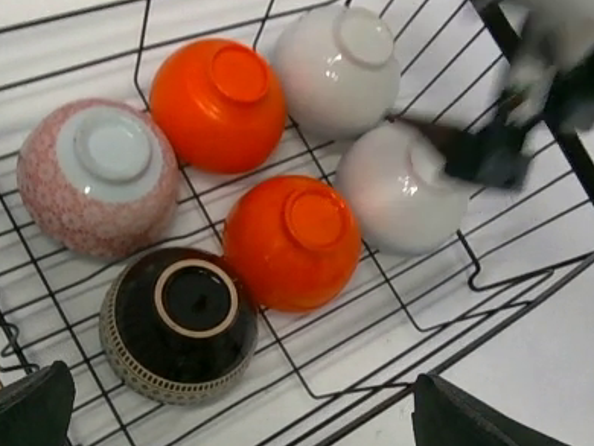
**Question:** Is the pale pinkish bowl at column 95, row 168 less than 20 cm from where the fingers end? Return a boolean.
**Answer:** False

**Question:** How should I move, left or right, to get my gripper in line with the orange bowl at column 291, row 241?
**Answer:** right

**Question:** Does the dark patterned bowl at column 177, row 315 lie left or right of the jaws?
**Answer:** left

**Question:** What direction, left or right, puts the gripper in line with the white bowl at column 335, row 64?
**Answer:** right

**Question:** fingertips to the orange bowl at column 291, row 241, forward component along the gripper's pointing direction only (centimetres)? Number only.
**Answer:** 22.7

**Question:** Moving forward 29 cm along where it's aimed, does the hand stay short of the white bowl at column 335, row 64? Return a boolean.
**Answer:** True

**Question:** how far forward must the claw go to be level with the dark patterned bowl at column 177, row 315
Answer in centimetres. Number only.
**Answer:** 15.1

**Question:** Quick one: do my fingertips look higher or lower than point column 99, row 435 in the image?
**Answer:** Higher

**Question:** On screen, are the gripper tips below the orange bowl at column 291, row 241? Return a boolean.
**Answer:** True

